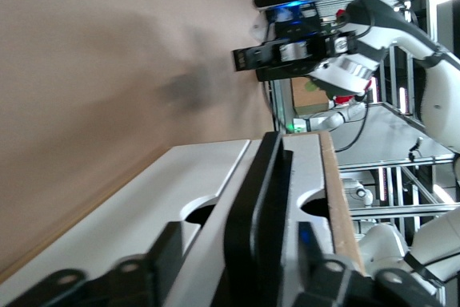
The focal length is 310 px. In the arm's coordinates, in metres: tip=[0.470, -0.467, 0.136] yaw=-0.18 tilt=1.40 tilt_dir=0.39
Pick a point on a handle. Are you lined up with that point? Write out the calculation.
Handle: at (256, 227)
Where the gripper would land if lowered vertically: (13, 244)
Error right in the image ≈ -0.027 m (as if seen from straight overhead; perspective puts the point's pixel right of the landing spot)
Error up in the image ≈ 0.000 m
Image right, in the arm's axes = (cos(yaw), sin(yaw)) = (cos(-0.18), sin(-0.18)) = (0.984, -0.179)
Image up, in the arm's axes = (-sin(yaw), cos(yaw)) = (0.179, 0.984)
Move = error right · image right + error up · image up = -0.027 · (0.984, -0.179) + 0.000 · (0.179, 0.984) = (-0.027, 0.005) m
Goal = tip + move = (0.470, -0.467) + (-0.027, 0.005) = (0.443, -0.462) m
Distance to move = √((-0.027)² + 0.005²) = 0.027 m
Lined up (within 0.02 m)? 0.027 ≥ 0.02, so no
